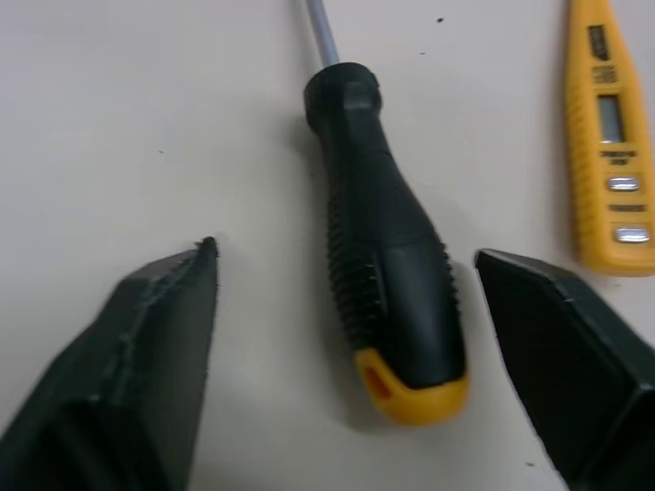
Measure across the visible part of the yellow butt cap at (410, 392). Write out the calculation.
True size ≈ 1.9 cm
Edge pixels: (364, 379), (461, 407)
Size in pixels = √((461 − 364)² + (407 − 379)²) = 101 px
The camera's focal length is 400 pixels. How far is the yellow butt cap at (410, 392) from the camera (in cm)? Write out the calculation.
Distance = focal length × true size / size in pixels = 400 × 1.9 / 101 = 7.5 cm
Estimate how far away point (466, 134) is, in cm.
11.5
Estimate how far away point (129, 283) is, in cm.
6.7
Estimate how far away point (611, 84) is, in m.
0.117
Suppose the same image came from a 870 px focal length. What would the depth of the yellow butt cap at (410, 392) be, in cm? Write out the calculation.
Distance = focal length × true size / size in pixels = 870 × 1.9 / 101 = 16.4 cm
